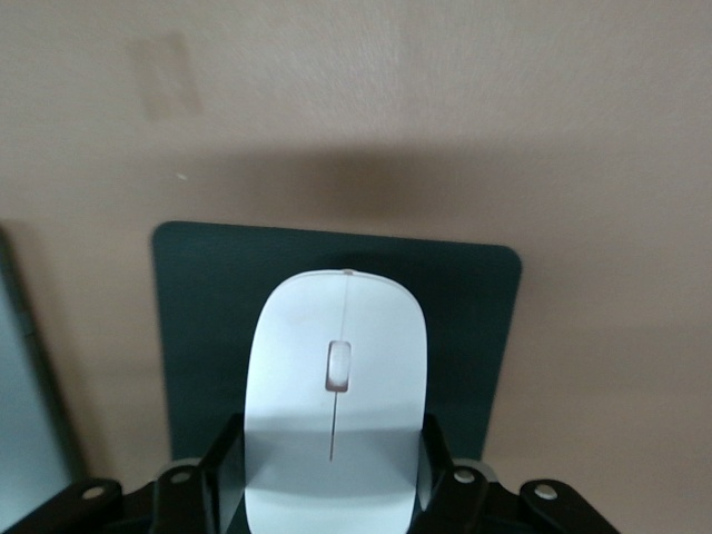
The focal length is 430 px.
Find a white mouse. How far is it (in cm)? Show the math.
Location: (335, 399)
Endpoints: (246, 402), (424, 402)
Size in the image = 424 - 246 = 178 px
Physical size ~ 5.8 cm
Depth = focal length * physical size / size in the image = 430 * 5.8 / 178 = 14.0 cm
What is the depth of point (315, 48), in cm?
16.1
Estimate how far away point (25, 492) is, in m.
0.21
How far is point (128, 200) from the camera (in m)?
0.18
